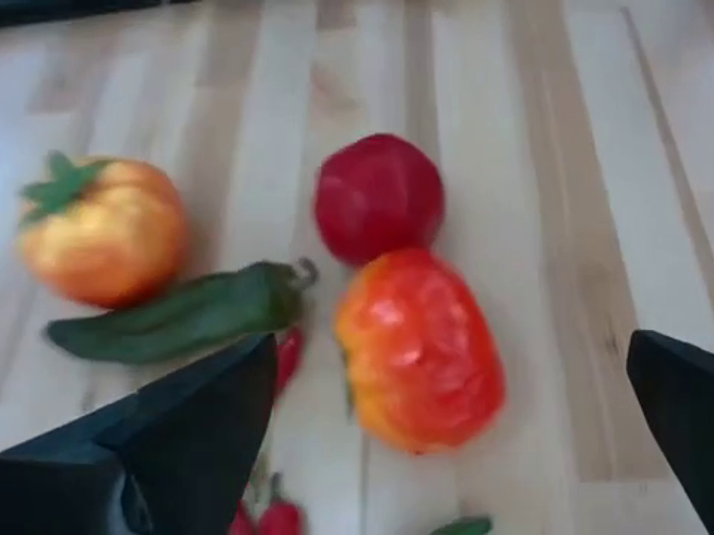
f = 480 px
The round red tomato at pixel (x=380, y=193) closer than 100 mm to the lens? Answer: no
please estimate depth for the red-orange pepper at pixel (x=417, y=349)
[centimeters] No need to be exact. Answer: 16
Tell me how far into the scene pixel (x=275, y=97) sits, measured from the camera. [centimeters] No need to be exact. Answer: 34
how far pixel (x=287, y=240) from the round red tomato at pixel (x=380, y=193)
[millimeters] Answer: 84
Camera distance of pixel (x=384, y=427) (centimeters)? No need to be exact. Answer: 17
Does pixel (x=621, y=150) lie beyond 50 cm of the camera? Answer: no
